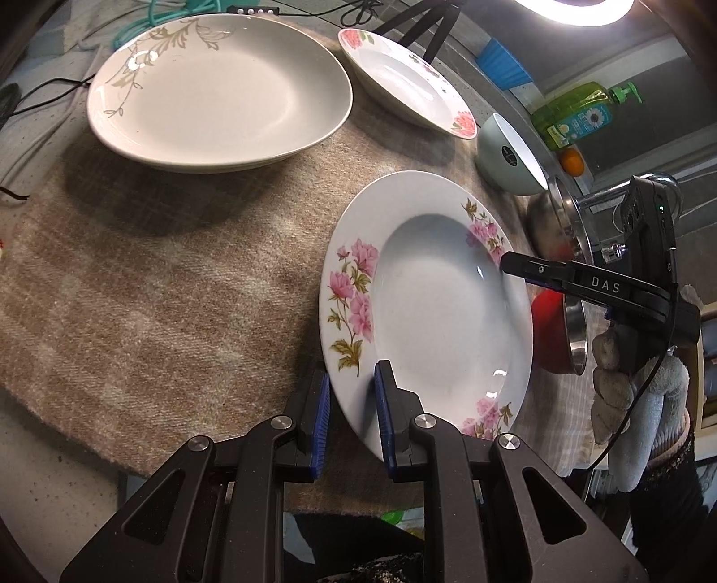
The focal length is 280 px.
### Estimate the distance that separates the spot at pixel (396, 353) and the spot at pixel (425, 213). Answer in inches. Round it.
~3 in.

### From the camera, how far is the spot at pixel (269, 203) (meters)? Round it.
~0.14 m.

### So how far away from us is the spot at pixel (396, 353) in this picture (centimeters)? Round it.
~15 cm.

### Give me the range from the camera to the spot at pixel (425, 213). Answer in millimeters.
~164 mm.

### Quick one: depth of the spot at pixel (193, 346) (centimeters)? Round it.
~11 cm.

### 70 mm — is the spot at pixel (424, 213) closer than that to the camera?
No.

